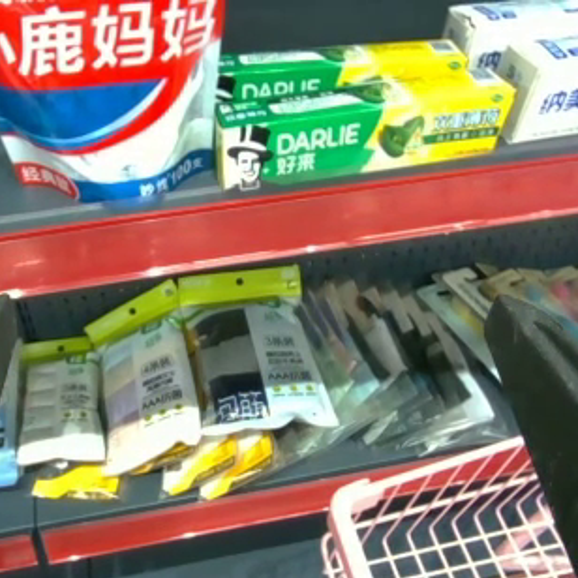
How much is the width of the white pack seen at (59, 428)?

8.4 cm.

